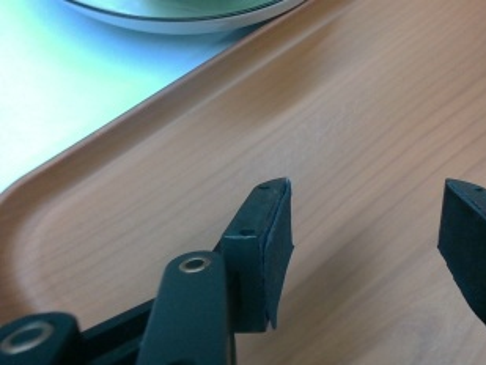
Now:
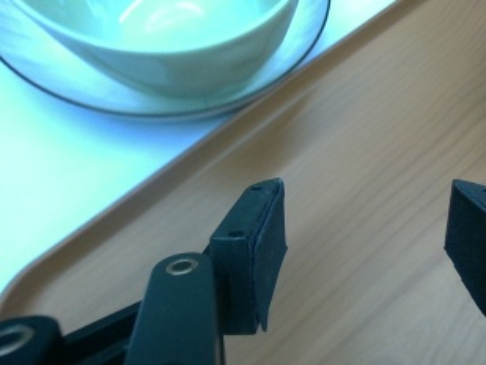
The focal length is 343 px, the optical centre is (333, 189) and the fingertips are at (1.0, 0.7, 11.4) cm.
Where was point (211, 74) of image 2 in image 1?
out of view
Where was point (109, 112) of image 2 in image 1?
[106, 12]
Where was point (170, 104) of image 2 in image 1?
[178, 6]
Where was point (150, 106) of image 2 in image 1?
[154, 6]
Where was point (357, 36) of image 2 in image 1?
out of view
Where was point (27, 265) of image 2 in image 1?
[18, 180]
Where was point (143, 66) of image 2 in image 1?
out of view
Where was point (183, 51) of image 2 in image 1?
out of view
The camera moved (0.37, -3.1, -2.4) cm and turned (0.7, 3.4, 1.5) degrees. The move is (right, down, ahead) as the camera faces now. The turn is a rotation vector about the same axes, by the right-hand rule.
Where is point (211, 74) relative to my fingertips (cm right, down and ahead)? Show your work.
Match in image 1: out of view, so can't triangulate
Depth by eye ≈ 15.2 cm
Right of the camera = (x − centre x) × depth ÷ focal length = (211 − 333) × 15.2 ÷ 343 = -5.4 cm
Down from the camera = (y − centre y) × depth ÷ focal length = (74 − 189) × 15.2 ÷ 343 = -5.1 cm
From the fingertips = (right, down, depth) − fingertips = (-5.4, -5.1, 15.2) − (1.0, 0.7, 11.4) = (-6.4, -5.8, 3.8) cm
Between the fingers? no
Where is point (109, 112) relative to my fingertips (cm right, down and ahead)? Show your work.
Match in image 1: (106, 12)
Lens distortion: small
With the camera's turn undone = (106, 12) rotated by (-0.7, -3.4, -1.5) degrees = (72, 16)
Disparity in y = 16 − 112 = -96 px
Pixels from centre = 16 − 189 = -173 px
Depth = (focal length × move down − pixels from centre × move ahead) ÷ disparity = (343 × (-3.1) − (-173) × (-2.4)) ÷ (-96) = (-1063.3 − 415.2) ÷ (-96) = -1478.5 ÷ (-96) = 15.4 cm
Right of the camera = (x − centre x) × depth ÷ focal length = (109 − 333) × 15.4 ÷ 343 = -10.1 cm
Down from the camera = (y − centre y) × depth ÷ focal length = (112 − 189) × 15.4 ÷ 343 = -3.5 cm
From the fingertips = (right, down, depth) − fingertips = (-10.1, -3.5, 15.4) − (1.0, 0.7, 11.4) = (-11.1, -4.2, 4.0) cm
Between the fingers? no
